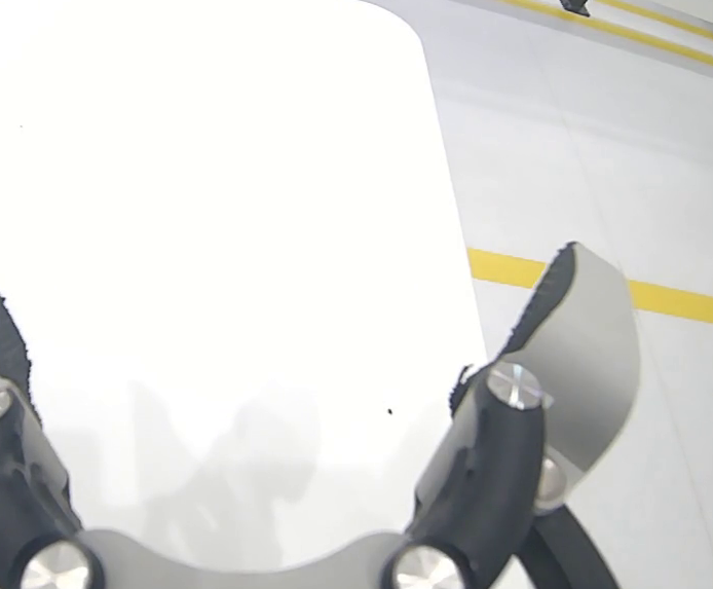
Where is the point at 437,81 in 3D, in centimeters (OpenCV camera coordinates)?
(29.6, -76.9, 181.9)

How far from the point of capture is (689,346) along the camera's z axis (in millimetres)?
1539

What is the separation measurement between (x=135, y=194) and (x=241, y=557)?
0.597 feet

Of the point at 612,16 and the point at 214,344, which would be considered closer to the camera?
the point at 214,344

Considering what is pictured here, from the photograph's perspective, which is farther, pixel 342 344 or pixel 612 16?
pixel 612 16

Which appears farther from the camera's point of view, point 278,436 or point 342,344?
point 342,344

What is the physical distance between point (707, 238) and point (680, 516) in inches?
38.54

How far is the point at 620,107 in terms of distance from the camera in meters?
2.093

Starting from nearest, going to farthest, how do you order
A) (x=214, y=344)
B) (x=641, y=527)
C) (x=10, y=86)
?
(x=214, y=344) → (x=10, y=86) → (x=641, y=527)

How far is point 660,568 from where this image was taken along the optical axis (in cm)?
116.9

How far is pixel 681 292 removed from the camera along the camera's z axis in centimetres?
164.2

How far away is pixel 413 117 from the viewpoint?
1.192 feet

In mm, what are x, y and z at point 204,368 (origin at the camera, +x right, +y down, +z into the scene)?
(-68, 34, 220)

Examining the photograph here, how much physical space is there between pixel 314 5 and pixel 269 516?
0.384m

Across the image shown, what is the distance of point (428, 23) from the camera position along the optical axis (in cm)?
201.1

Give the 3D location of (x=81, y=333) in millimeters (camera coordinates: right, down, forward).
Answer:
(-122, 19, 204)

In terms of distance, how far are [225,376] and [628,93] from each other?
96.16 inches

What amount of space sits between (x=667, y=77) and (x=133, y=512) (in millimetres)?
2822

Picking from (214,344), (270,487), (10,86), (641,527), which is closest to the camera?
(270,487)

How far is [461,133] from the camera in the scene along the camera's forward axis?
1.709 metres

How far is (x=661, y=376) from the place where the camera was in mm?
1452

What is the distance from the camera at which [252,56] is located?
0.338m

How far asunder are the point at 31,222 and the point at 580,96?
2.230 meters
